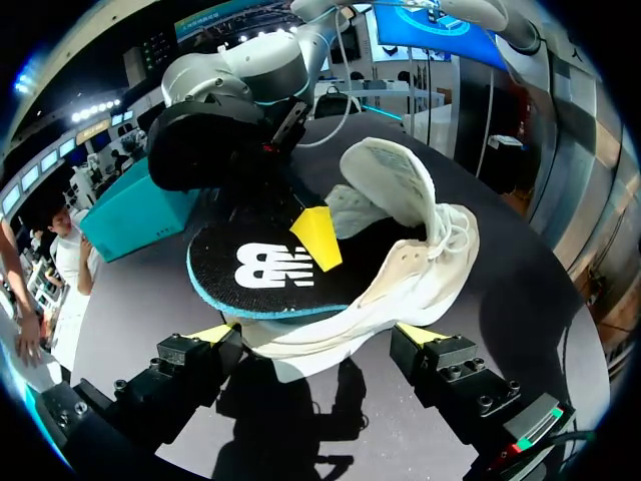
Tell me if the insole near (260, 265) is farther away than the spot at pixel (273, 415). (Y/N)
N

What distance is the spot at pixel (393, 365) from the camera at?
0.166 m

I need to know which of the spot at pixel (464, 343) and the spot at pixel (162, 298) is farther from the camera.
the spot at pixel (162, 298)

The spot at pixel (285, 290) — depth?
0.102 m

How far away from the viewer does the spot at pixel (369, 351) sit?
0.180 m

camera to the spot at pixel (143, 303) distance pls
0.251 m

